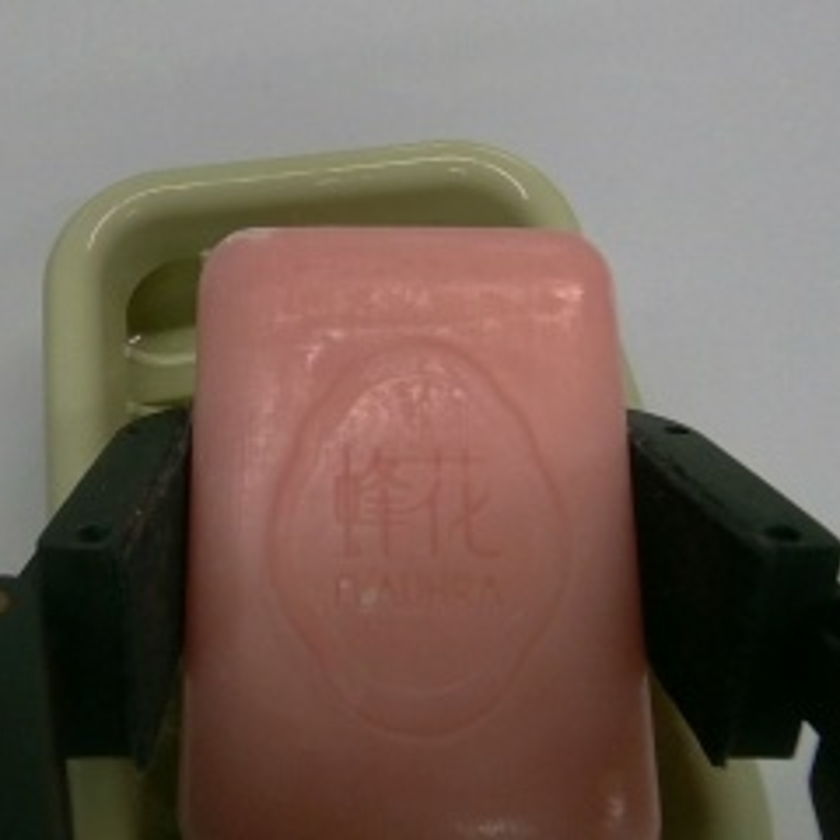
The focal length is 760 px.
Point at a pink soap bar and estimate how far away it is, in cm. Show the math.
Position in the image: (418, 677)
Edge pixels: (194, 533), (631, 533)
Span in pixels = 631 − 194 = 437 px
True span ≈ 4.8 cm
Distance = focal length × true span / span in pixels = 760 × 4.8 / 437 = 8.3 cm
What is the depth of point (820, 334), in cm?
15.2
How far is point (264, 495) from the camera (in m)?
0.081
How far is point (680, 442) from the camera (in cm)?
8.7
